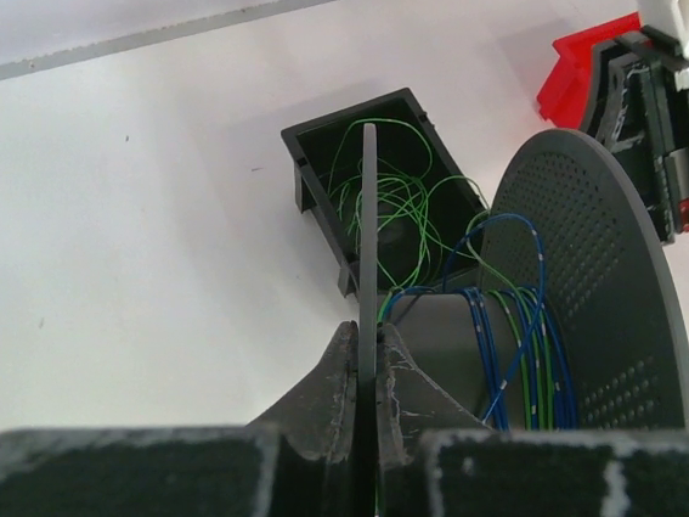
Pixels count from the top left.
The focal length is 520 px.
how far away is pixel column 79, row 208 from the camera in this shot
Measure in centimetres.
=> 47.8 cm
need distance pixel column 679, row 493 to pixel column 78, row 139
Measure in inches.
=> 22.0 in
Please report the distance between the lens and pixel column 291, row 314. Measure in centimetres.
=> 45.3 cm
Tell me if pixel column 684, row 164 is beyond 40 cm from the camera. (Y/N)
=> N
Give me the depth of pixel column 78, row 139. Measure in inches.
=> 19.9 in
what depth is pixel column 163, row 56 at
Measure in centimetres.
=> 54.9 cm
